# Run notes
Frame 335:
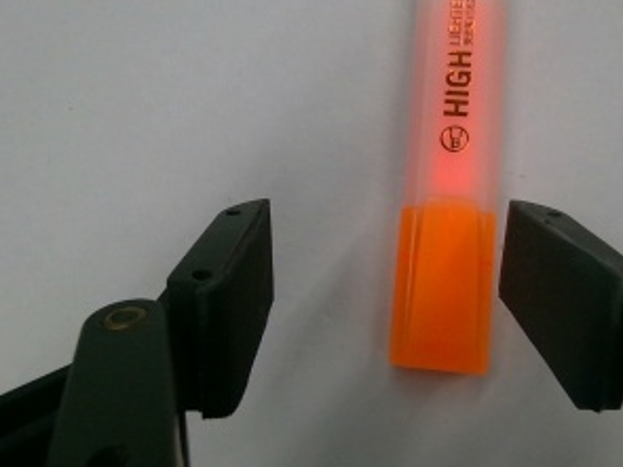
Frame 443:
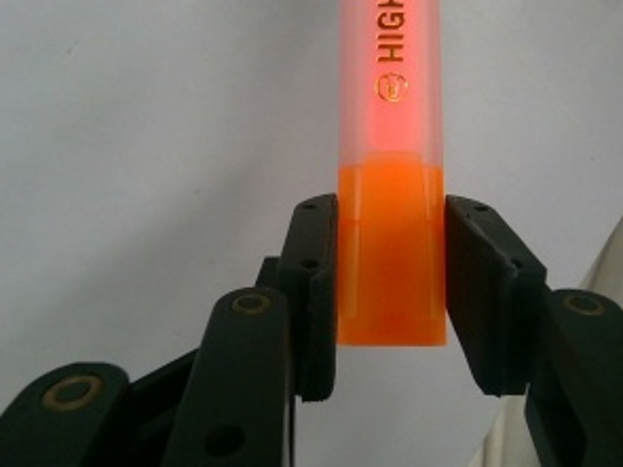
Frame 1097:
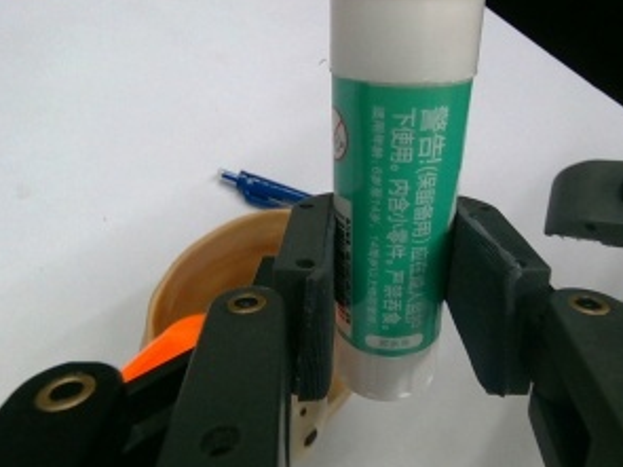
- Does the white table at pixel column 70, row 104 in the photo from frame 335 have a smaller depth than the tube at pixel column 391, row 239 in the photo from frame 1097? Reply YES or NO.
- NO.
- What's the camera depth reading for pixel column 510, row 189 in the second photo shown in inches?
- Around 7.1 inches.
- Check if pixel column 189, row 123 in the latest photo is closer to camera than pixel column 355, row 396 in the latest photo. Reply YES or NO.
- NO.
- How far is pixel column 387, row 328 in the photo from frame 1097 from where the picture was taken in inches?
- Around 3.5 inches.
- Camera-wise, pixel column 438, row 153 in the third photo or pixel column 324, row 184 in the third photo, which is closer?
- Pixel column 438, row 153 in the third photo.
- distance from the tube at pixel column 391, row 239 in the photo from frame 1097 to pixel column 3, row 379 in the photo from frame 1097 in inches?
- Around 7.2 inches.
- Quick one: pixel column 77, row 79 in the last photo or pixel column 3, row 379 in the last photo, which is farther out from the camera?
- Pixel column 77, row 79 in the last photo.
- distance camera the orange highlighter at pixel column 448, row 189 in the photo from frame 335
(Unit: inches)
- Around 4.5 inches.
